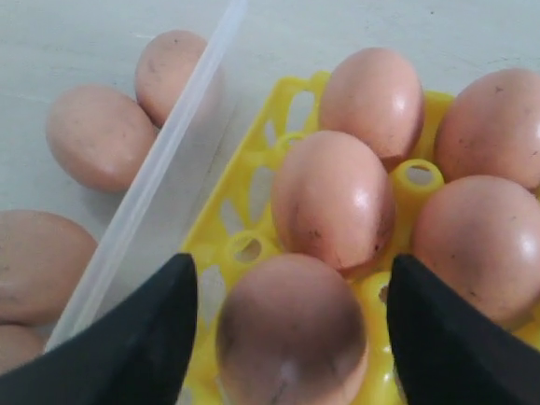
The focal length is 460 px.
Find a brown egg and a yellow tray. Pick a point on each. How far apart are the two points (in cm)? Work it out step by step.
Brown egg: at (291, 331), depth ~ 10.7 cm
Yellow tray: at (246, 248), depth ~ 14.8 cm
Gap across the image ~ 1.9 cm
Depth gap = 14.8 - 10.7 = 4.1 cm
Distance = sqrt(gap across the image**2 + depth gap**2) = sqrt(1.9**2 + 4.1**2) = 4.5 cm
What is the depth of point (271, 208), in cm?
14.7
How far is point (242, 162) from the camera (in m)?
0.18
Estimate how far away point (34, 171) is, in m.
0.23
